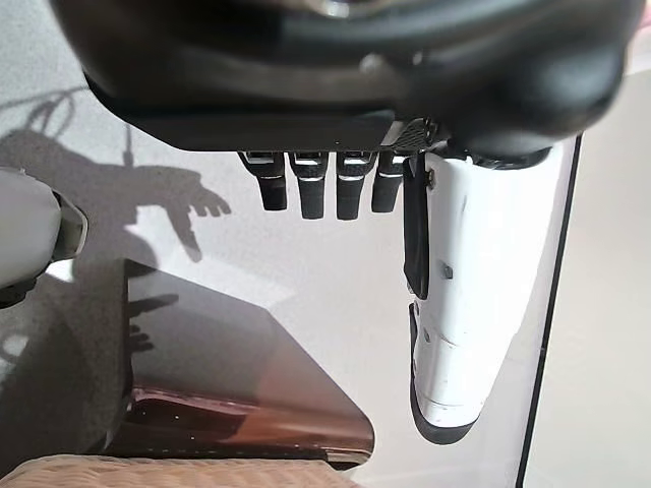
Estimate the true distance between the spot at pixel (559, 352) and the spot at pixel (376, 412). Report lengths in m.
0.748 meters

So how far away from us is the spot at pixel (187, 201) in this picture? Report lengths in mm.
595 millimeters

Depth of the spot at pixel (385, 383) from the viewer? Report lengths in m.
0.875 meters

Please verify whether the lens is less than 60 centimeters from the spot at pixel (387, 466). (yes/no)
no

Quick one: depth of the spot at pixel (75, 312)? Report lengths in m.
0.502 meters

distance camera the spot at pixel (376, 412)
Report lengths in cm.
86.1 centimeters

